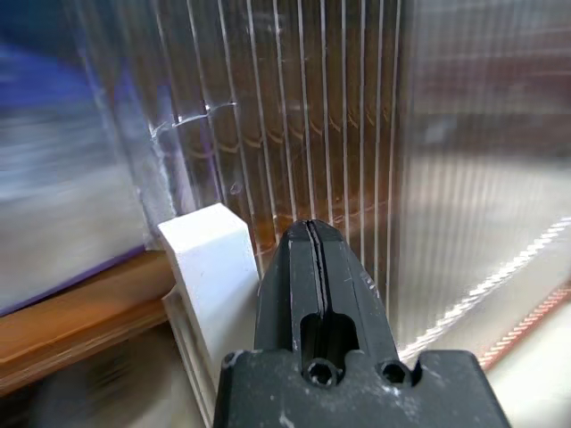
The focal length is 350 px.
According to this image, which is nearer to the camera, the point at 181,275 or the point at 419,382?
the point at 419,382

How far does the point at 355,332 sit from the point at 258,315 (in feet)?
0.076

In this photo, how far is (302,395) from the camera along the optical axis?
0.060m

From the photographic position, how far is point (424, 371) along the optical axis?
62 mm

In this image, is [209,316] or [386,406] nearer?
[386,406]

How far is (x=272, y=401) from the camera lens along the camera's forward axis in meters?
0.059

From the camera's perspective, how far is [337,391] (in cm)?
6.1

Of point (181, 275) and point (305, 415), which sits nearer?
point (305, 415)

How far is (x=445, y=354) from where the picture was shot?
0.208ft

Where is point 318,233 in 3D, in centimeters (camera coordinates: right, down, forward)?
(0.8, 0.5, 8.6)

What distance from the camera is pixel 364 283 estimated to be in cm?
8.4

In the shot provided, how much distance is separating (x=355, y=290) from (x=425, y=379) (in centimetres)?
2.4

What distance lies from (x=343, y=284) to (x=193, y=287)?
3.5 centimetres

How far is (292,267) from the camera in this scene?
3.00 inches

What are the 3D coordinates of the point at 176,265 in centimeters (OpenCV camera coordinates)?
(-2.7, 1.3, 8.6)

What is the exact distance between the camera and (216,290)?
0.086 meters

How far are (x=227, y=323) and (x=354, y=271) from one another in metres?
0.034

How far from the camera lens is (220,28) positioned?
124 millimetres

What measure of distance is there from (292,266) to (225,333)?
0.091 feet

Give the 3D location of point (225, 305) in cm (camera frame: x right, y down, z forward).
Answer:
(-1.5, 2.3, 8.6)
